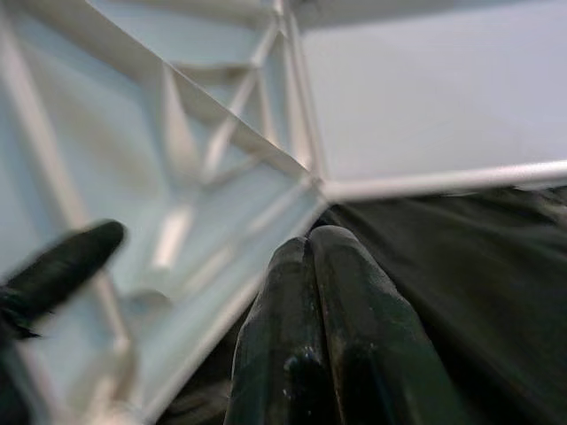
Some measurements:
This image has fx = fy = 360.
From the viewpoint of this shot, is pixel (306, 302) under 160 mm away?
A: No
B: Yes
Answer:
B
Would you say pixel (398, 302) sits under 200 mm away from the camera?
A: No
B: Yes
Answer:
B
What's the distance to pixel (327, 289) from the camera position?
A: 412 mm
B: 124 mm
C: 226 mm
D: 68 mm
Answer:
D
